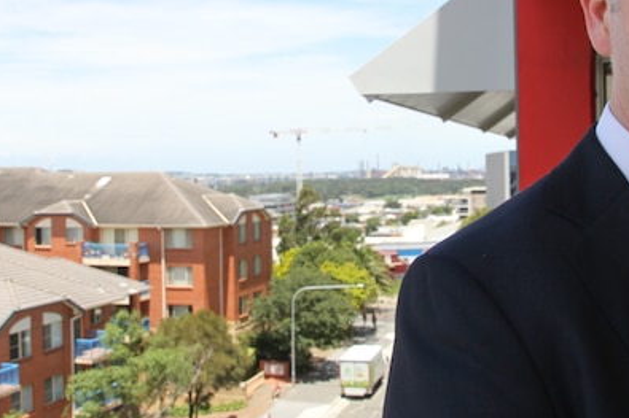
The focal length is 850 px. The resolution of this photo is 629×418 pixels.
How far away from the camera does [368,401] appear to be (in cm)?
2648

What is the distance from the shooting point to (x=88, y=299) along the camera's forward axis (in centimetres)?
2197

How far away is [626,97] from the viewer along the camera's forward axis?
0.78 meters

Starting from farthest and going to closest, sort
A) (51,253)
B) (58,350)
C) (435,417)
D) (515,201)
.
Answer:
(51,253)
(58,350)
(515,201)
(435,417)

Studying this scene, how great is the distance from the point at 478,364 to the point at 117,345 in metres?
20.2

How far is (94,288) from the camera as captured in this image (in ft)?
75.4

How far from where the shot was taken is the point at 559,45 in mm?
3412

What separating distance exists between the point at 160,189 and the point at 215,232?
297 cm

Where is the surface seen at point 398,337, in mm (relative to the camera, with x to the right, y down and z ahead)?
(68, 103, 690)

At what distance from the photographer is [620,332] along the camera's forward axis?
69 cm

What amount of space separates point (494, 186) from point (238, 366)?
61.7ft

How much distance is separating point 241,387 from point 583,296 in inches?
1022

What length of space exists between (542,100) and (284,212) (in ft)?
133

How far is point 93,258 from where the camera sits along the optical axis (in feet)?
97.5

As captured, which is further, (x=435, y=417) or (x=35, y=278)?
(x=35, y=278)

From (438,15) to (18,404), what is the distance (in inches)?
709

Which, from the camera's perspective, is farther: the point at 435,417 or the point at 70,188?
the point at 70,188

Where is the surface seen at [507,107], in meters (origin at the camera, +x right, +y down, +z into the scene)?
(1.11, -0.59, 4.86)

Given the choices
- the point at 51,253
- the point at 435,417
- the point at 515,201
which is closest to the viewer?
the point at 435,417

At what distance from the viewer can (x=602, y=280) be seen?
27.8 inches

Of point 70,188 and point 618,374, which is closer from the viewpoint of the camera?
point 618,374

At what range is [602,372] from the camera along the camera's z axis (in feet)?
2.16

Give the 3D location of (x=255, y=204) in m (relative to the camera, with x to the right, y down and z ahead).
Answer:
(-2.21, -0.21, 32.46)
